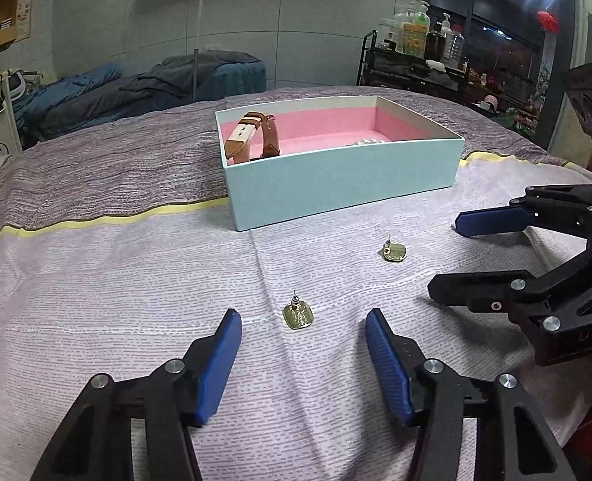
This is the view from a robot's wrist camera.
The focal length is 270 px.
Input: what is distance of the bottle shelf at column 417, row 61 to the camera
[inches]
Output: about 26.6 in
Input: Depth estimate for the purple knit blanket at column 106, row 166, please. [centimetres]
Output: about 26.5 cm
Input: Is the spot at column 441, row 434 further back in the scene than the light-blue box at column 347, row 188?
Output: no
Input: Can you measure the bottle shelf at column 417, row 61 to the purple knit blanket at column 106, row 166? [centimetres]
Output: about 90.1 cm
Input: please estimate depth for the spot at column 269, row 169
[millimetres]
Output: about 158 mm
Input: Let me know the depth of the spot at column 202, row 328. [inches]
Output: about 4.8 in
